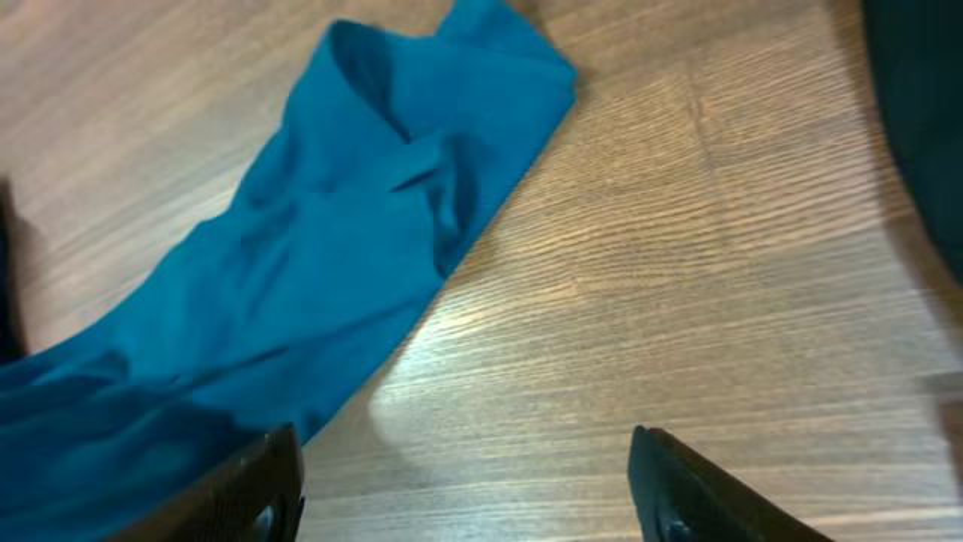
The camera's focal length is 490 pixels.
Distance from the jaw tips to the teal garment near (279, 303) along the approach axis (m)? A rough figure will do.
0.20m.

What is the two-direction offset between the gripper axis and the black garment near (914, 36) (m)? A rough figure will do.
0.17m right and 0.08m up.

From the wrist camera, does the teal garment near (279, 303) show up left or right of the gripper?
Left.

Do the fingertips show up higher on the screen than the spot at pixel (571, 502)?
Yes.

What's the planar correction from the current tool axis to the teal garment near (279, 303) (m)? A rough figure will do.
0.13m left and 0.07m down.

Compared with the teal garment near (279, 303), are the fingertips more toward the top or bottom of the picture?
Bottom.

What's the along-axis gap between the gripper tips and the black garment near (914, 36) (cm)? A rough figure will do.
14cm.

